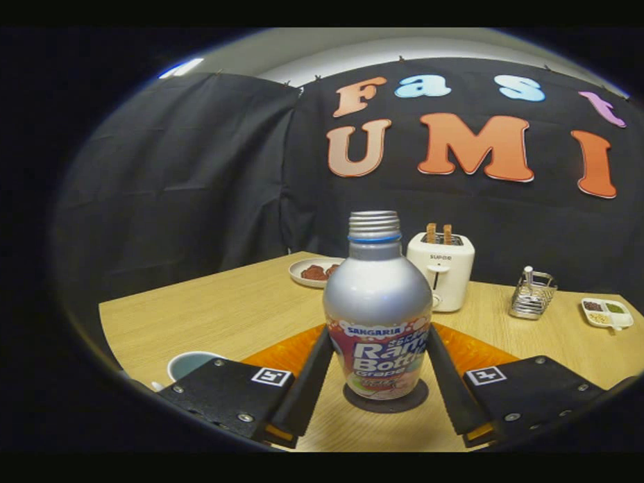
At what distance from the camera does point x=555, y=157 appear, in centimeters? The camera is separated from point x=555, y=157 by 35.5 centimeters.
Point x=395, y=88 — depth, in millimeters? Seen from the camera, point x=395, y=88 lies at a depth of 653 millimeters.
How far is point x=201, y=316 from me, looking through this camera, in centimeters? The camera sees point x=201, y=316 at a depth of 38.4 centimeters.
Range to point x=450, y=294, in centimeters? The camera sees point x=450, y=294 at a depth of 36.5 centimeters.
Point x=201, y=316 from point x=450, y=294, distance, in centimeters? Point x=450, y=294 lies at a distance from point x=201, y=316 of about 48.8 centimeters.
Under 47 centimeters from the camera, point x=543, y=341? yes
